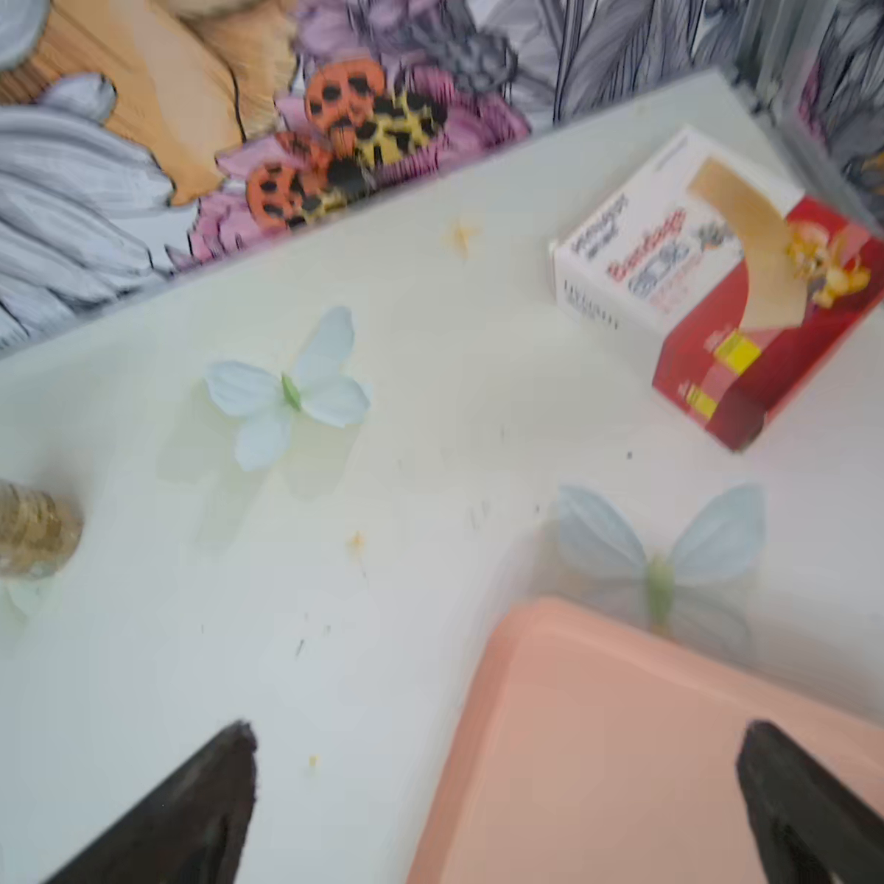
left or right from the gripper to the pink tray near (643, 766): Right
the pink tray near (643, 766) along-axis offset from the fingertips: 8 cm
